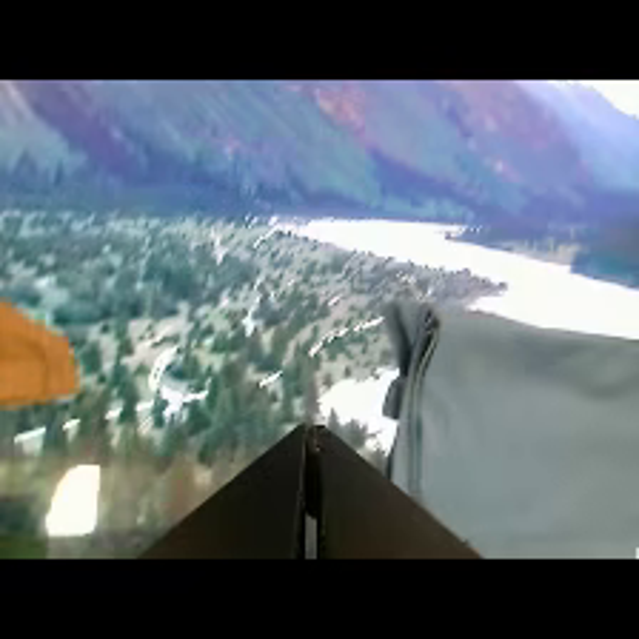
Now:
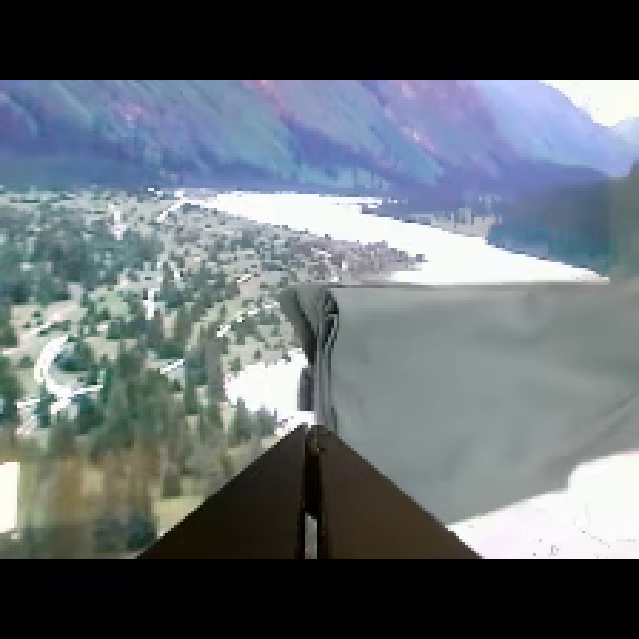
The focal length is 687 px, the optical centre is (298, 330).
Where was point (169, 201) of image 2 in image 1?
[264, 228]
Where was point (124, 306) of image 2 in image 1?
[226, 323]
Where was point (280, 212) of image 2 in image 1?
[367, 239]
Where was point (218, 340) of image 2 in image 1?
[311, 357]
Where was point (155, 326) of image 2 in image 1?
[254, 342]
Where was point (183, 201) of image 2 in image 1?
[277, 227]
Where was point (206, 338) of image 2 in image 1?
[301, 354]
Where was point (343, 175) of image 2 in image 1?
[427, 204]
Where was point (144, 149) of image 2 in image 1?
[241, 180]
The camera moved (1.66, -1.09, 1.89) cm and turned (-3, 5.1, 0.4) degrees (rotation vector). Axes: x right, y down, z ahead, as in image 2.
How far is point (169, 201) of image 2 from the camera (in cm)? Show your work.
In image 1: (264, 228)
Lens distortion: small
Corrected for the turn = (264, 228) rotated by (3, -5.1, -0.4) degrees = (201, 190)
Parallax in x = 201 − 169 = 32 px
Pixels from centre = 201 − 298 = -97 px
Depth = (focal length × move right − pixels from centre × move ahead) / parallax = (687 × 1.66 − (-97) × 1.89) / 32 = (1140.42 − (-183.33)) / 32 = 1323.75 / 32 = 41.4 cm
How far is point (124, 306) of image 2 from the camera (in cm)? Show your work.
In image 1: (226, 323)
Lens distortion: small
Corrected for the turn = (226, 323) rotated by (3, -5.1, -0.4) degrees = (163, 287)
Parallax in x = 163 − 124 = 39 px
Pixels from centre = 163 − 298 = -135 px
Depth = (focal length × move right − pixels from centre × move ahead) / parallax = (687 × 1.66 − (-135) × 1.89) / 39 = (1140.42 − (-255.15)) / 39 = 1395.57 / 39 = 35.8 cm
